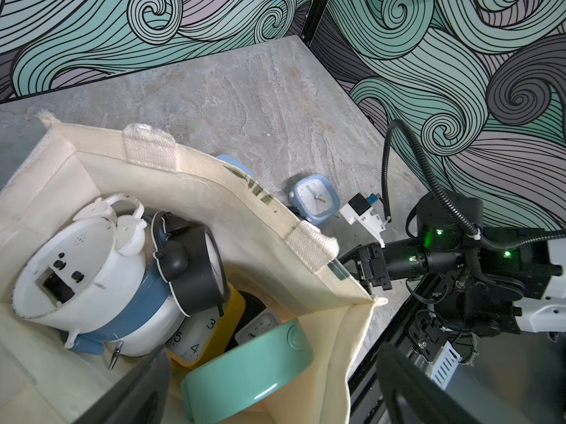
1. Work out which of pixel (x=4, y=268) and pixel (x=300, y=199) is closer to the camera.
Pixel (x=4, y=268)
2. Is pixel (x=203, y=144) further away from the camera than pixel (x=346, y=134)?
No
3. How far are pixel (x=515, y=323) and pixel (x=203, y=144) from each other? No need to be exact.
597 millimeters
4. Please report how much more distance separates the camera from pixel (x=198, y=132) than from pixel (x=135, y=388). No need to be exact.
430 millimeters
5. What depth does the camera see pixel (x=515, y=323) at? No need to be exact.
361 millimeters
